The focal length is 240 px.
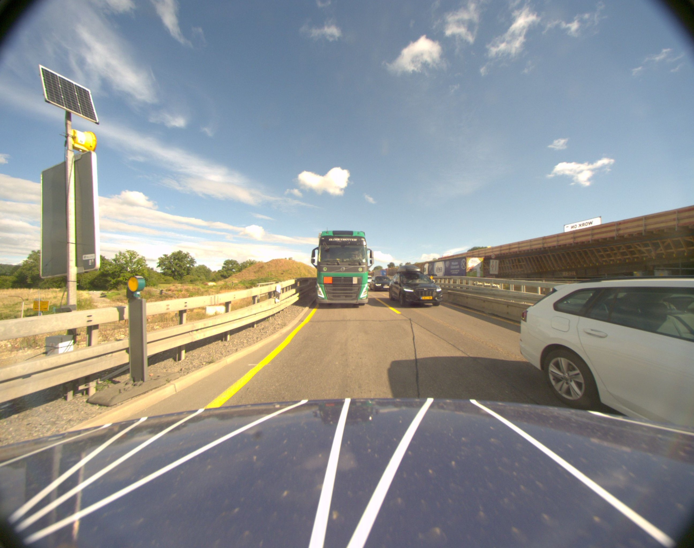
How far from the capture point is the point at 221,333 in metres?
4.96

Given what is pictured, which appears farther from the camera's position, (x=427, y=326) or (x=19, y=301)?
(x=19, y=301)

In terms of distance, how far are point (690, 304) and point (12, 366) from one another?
13584 mm

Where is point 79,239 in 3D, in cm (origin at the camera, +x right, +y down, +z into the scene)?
(-343, -48, 311)

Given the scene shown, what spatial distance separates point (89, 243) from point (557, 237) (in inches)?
1359

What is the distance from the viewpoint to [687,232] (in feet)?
55.0

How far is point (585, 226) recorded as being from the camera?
23.1m

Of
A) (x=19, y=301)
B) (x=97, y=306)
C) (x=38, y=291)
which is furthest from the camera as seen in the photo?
(x=19, y=301)

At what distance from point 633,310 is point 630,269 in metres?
29.7

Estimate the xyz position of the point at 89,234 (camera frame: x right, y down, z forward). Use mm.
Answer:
(-3364, -545, 3167)

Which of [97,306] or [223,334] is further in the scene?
[97,306]

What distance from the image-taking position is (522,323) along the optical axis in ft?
11.6

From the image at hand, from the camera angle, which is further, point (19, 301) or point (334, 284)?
point (19, 301)

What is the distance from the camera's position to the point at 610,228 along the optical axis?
20885 millimetres

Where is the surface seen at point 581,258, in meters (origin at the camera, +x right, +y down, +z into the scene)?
(26.99, -2.14, 28.26)

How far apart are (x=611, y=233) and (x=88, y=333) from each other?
3166 centimetres

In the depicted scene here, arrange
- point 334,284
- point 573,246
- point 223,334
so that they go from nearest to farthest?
point 223,334, point 334,284, point 573,246

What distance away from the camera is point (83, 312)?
162 feet

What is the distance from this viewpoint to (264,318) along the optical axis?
6790mm

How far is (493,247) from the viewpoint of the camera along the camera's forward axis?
36478 mm

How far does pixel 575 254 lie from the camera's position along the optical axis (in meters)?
28.9

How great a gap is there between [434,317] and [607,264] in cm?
2569

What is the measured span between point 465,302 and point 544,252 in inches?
1019
